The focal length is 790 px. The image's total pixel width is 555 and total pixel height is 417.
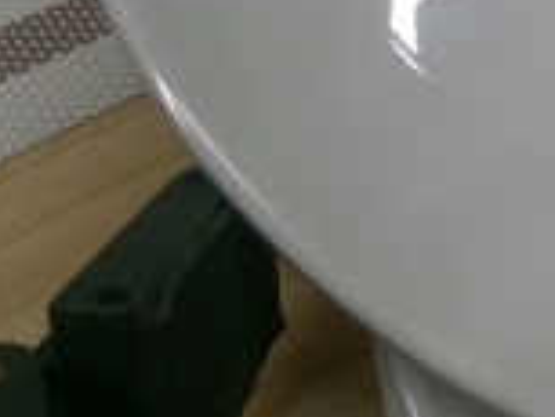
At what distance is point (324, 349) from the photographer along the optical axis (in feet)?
0.382

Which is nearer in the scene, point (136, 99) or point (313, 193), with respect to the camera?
point (313, 193)

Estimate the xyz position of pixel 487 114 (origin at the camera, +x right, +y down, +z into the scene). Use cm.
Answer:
(2.5, -1.1, 9.0)

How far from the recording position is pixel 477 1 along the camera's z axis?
97 millimetres

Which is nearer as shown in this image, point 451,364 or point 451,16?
point 451,364

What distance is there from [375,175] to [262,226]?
0.047ft

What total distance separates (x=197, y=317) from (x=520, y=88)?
4.7cm

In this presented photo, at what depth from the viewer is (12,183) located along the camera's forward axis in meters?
0.134

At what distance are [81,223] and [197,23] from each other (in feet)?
0.179

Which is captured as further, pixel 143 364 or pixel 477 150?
pixel 477 150

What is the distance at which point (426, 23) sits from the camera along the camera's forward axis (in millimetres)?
94

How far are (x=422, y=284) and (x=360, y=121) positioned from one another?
0.065 ft

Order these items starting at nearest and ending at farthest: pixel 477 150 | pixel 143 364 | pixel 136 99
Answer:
1. pixel 143 364
2. pixel 477 150
3. pixel 136 99

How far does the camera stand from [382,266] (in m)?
0.077

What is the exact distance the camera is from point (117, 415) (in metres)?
0.069

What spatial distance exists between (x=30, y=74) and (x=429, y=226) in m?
0.087

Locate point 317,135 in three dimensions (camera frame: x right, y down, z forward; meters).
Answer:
(0.004, -0.008, 0.083)

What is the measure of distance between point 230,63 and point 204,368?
0.030 metres

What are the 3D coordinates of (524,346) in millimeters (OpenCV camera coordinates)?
(24, 14, 76)

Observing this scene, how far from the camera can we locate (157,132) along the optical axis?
0.136 meters

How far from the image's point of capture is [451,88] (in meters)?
0.091

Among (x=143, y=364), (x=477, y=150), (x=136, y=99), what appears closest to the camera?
(x=143, y=364)

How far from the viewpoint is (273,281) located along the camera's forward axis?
9.2cm
